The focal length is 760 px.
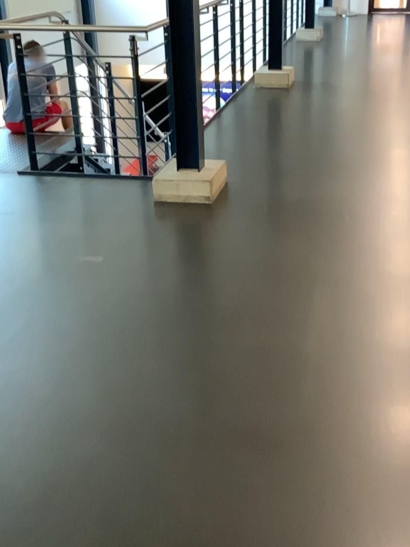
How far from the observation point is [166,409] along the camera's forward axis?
2.66 meters

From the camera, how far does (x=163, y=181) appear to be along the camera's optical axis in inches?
191

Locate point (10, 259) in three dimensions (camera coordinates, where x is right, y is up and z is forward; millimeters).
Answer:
(-998, 70, 3957)

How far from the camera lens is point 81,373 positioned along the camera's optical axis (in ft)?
9.51

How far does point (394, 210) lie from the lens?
14.5 feet

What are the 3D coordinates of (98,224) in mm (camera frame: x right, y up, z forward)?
(-608, 283, 4411)

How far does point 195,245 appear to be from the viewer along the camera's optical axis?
13.3ft

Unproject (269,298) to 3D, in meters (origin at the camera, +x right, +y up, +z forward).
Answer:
(0.30, -0.12, 3.44)

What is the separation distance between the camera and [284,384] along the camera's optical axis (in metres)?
2.78

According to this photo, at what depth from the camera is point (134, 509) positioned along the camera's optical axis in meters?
2.20

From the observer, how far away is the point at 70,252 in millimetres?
4019

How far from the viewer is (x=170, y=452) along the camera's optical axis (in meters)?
2.44
